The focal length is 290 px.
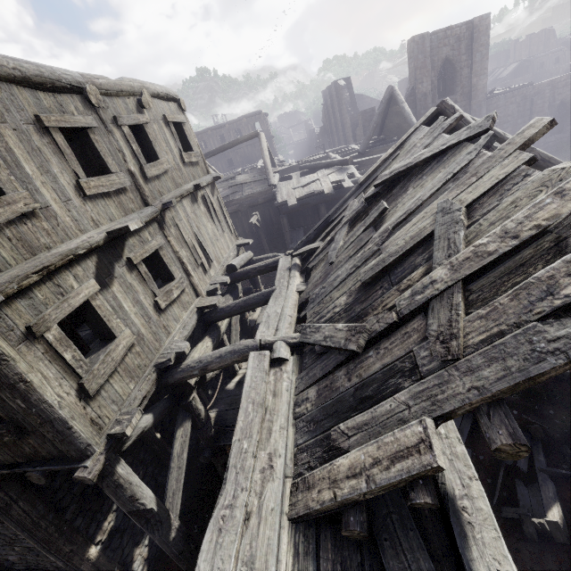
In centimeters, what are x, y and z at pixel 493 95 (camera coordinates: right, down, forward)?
(1834, -1677, 2514)

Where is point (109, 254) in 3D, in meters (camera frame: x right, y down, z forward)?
(-3.49, -0.61, 5.66)

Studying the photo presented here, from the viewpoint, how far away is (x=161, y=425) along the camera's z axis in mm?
8844

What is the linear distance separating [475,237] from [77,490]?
28.5 feet

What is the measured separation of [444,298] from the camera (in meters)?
3.02

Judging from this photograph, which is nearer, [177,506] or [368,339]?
[368,339]

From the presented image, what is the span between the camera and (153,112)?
8.23 m

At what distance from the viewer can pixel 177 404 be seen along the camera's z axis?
665 centimetres

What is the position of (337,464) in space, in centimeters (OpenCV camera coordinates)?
(53, 181, 289)

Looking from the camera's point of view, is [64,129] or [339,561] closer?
[339,561]

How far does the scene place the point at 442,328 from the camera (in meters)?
2.82

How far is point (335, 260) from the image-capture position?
20.7 ft

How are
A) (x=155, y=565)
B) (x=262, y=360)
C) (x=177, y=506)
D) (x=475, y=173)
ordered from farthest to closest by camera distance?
(x=155, y=565), (x=177, y=506), (x=262, y=360), (x=475, y=173)

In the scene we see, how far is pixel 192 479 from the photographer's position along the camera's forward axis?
9094mm

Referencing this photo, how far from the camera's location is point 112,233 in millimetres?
5512

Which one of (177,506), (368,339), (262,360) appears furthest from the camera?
(177,506)

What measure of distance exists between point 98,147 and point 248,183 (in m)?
13.3

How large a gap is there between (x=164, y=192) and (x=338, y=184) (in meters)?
10.1

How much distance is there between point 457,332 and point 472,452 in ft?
22.7

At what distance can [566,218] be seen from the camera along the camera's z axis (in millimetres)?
2445

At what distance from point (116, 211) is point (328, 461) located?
243 inches

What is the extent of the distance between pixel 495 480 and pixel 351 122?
103ft

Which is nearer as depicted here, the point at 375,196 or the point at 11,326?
the point at 11,326
